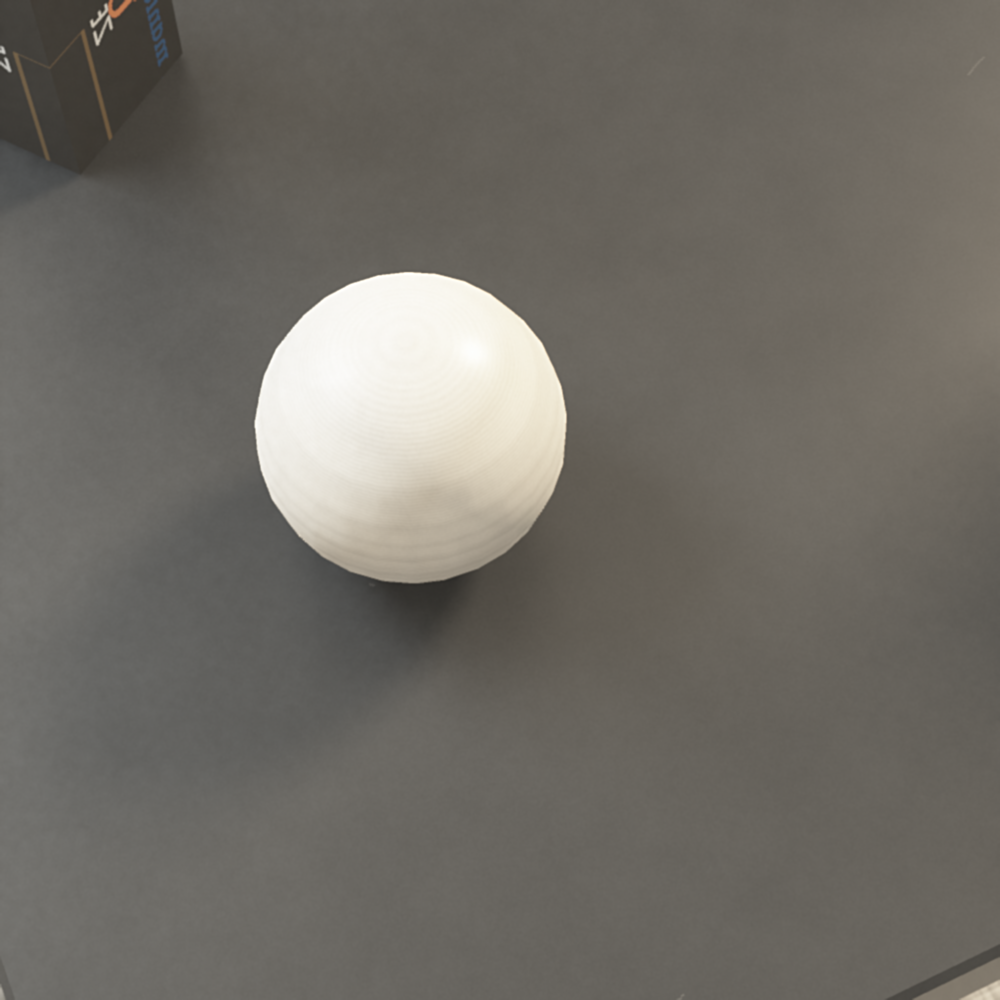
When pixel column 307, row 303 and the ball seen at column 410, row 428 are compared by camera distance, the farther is pixel column 307, row 303.
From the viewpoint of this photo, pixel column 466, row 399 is 39.1 cm away.
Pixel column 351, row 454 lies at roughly 39.0 cm from the camera.
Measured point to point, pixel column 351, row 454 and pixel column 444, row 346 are 2.9 cm apart.
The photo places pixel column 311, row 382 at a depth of 39.6 cm.
